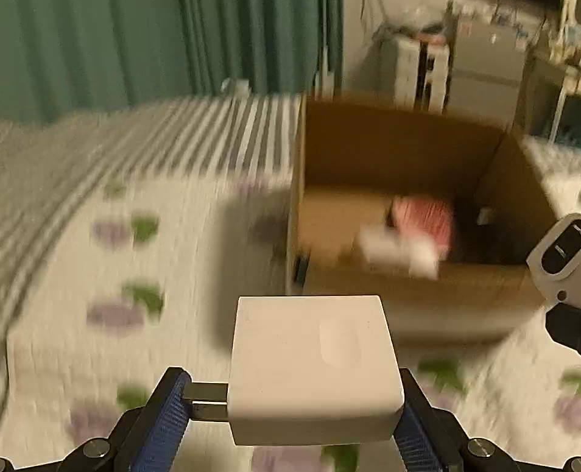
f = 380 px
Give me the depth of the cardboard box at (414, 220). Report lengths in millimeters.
Roughly 370 millimeters.

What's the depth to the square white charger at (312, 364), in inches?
Roughly 3.9 inches.

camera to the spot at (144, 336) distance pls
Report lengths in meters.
Roughly 0.258 meters.

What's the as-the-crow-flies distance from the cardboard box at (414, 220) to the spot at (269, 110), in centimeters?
Roughly 29.9 centimeters.

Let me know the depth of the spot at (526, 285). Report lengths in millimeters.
Roughly 223 millimeters.

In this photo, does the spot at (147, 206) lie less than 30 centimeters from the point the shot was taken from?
No.

